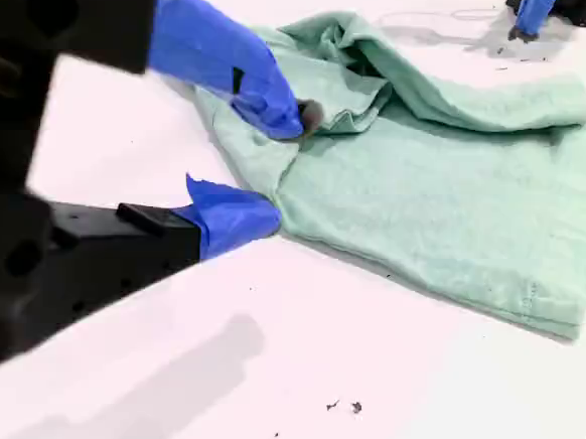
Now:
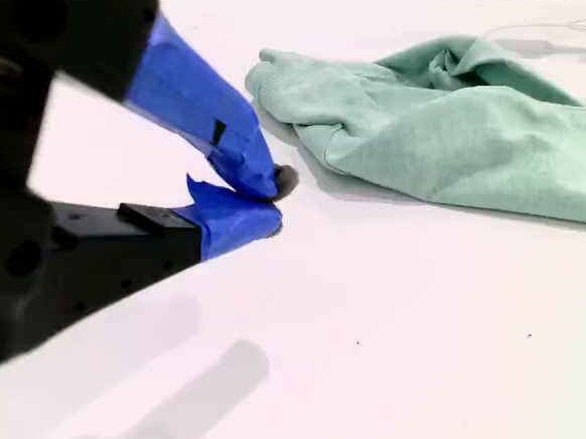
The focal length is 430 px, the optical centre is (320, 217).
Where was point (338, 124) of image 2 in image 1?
hidden
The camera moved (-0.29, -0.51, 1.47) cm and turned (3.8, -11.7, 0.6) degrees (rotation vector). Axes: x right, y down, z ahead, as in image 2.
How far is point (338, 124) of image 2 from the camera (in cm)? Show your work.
In image 1: hidden, so can't triangulate
Depth by eye ≈ 16.5 cm
